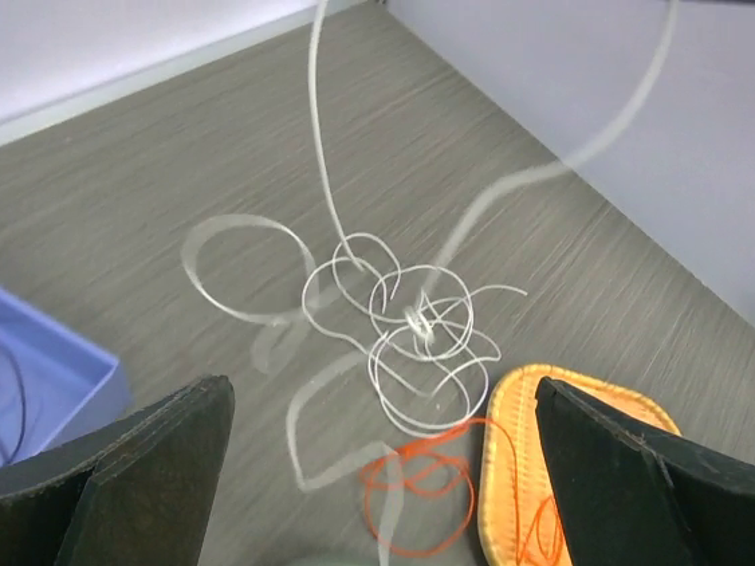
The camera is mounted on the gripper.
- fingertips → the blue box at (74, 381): 0.308 m
